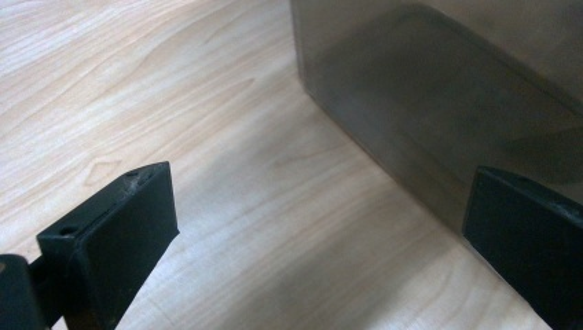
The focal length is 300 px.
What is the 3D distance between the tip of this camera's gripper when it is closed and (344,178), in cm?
5.1

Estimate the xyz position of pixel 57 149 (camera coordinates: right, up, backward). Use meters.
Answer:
(-0.135, 0.009, -0.170)

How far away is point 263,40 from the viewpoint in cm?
20.5

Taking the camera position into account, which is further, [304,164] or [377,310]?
[304,164]

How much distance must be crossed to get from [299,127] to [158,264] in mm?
103

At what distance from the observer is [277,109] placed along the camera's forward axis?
0.18 m

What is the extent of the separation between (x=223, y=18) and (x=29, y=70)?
133 mm

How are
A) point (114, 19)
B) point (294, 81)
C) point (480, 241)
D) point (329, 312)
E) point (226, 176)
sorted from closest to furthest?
point (480, 241), point (329, 312), point (226, 176), point (294, 81), point (114, 19)

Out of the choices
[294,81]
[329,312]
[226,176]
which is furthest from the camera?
[294,81]

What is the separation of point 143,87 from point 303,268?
0.15 m

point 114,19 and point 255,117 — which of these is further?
point 114,19

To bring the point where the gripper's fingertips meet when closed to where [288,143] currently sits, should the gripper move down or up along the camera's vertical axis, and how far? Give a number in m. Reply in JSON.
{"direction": "up", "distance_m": 0.020}

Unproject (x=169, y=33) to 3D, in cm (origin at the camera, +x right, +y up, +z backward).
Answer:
(-8.5, 9.2, -20.8)

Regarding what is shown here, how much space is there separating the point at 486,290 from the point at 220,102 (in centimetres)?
17.1

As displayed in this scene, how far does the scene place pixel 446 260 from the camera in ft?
0.47

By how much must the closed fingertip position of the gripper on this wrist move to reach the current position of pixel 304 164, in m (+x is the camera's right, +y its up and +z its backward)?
(-0.002, 0.008, -0.051)

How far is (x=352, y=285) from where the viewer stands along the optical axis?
0.14 metres

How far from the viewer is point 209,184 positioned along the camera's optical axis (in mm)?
160

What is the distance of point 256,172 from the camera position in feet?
0.53

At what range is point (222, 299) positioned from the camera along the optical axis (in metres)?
0.14

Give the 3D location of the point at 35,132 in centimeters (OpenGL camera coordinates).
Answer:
(-15.2, 1.9, -17.5)

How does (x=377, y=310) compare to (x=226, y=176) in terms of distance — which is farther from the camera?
(x=226, y=176)

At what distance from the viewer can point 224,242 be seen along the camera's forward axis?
0.15 metres

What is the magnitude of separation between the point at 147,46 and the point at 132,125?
2.54 inches

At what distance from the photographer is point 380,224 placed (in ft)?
0.49

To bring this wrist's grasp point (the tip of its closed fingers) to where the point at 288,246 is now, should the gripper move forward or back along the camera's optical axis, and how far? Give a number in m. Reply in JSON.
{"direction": "forward", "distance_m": 0.032}

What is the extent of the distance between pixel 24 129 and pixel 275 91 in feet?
0.50
